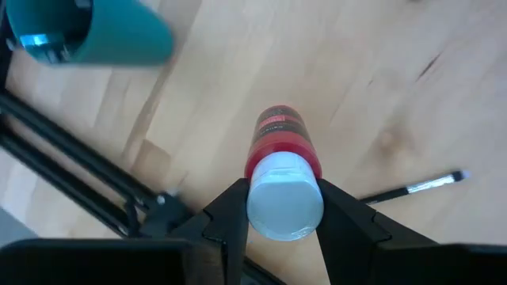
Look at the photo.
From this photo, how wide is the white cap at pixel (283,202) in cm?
2.5 cm
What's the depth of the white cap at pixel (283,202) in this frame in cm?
8.7 cm
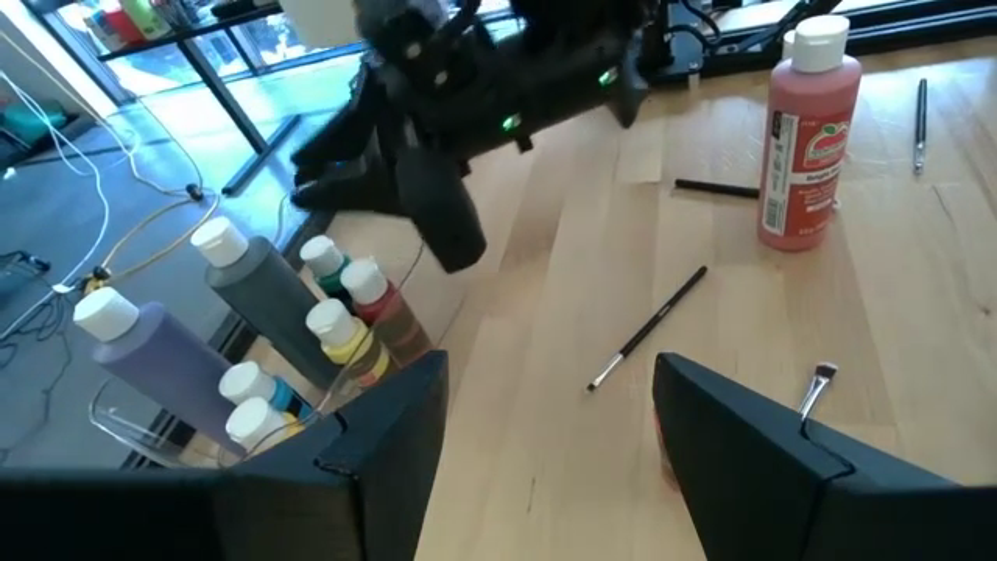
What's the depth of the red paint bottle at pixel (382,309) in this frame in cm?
37.0 cm
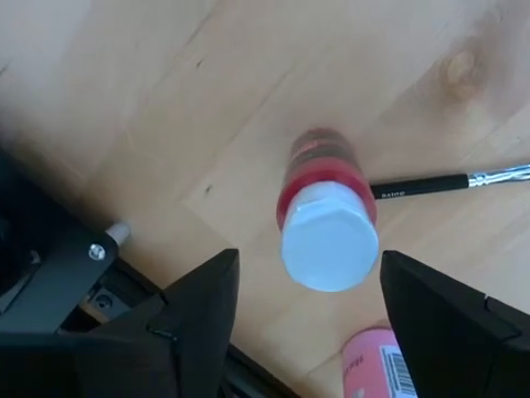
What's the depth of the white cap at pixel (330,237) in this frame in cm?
9.7 cm
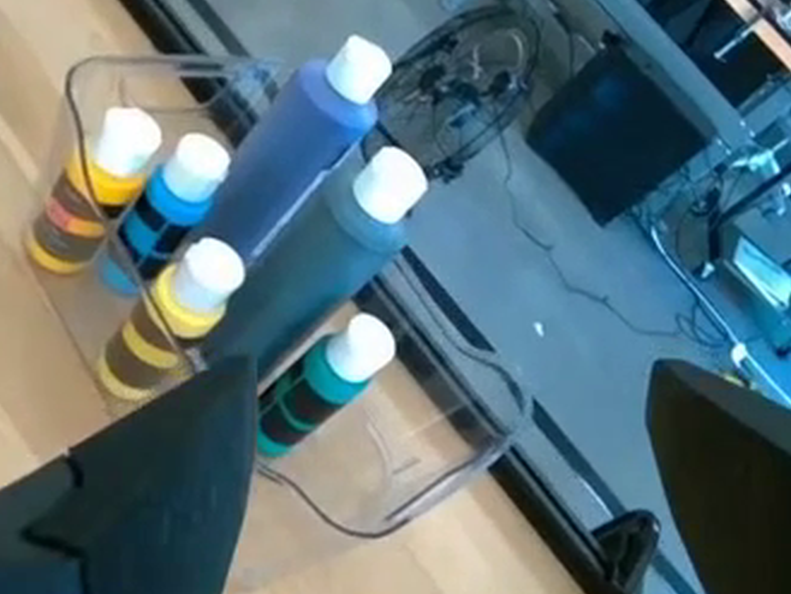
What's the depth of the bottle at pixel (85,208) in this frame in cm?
37.1 cm
